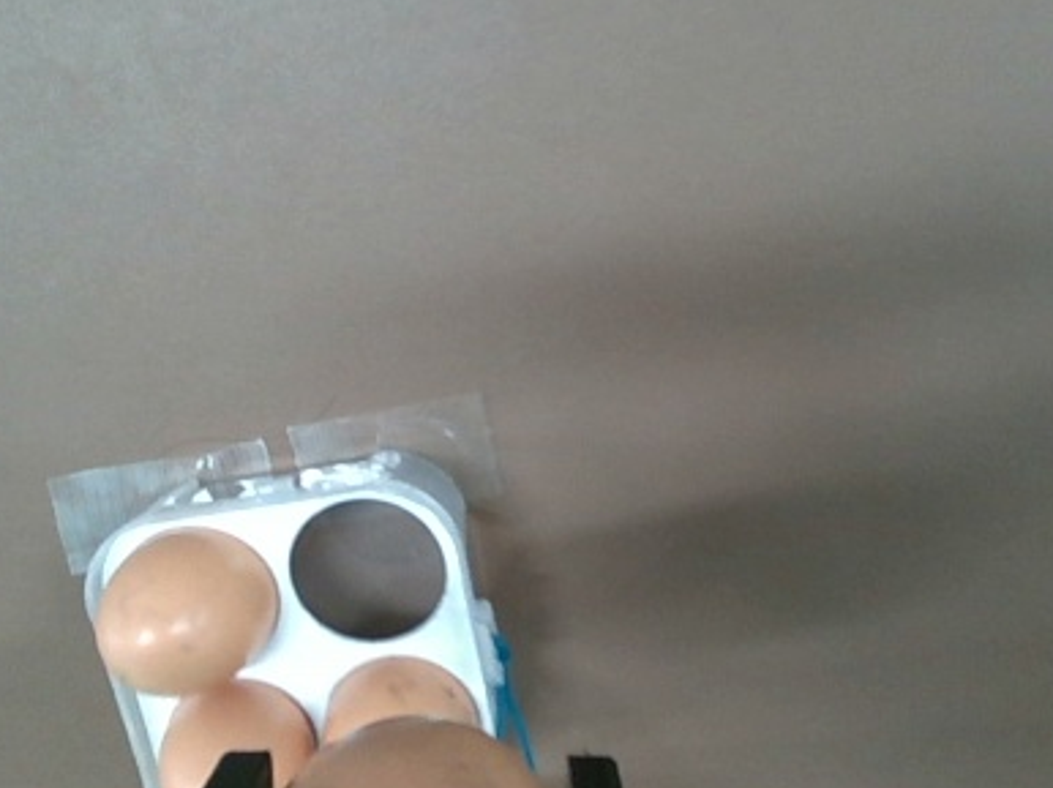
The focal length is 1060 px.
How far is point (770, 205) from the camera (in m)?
0.279
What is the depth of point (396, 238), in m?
0.286
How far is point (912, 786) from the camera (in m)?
0.323
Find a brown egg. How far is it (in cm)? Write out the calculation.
Location: (192, 603)
Edge pixels: (118, 677), (247, 548)
Apparent size = sqrt((247 - 118)**2 + (677 - 548)**2) = 182 px
Actual size ~ 4.4 cm
Depth = focal length * actual size / apparent size = 1060 * 4.4 / 182 = 25.6 cm
